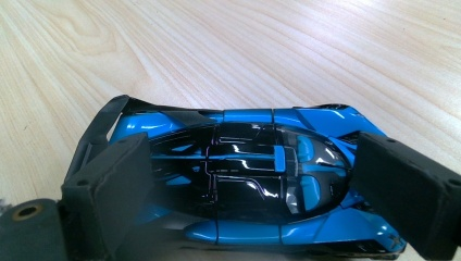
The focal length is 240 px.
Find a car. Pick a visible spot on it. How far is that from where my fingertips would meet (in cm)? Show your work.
Where the fingertips would meet: pixel (248, 148), depth ≈ 11.2 cm
Car: pixel (253, 165), depth ≈ 9.0 cm
Ahead = object depth - fingertip depth = 9.0 - 11.2 = -2.2 cm
Right of the fingertips ≈ 0.0 cm
Down from the fingertips ≈ 0.5 cm
Straight-line distance = √(ahead² + right² + down²) = √((-2.2)² + 0.0² + 0.5²) = 2.3 cm
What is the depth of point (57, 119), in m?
0.156
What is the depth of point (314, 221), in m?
0.084
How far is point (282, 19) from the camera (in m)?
0.189
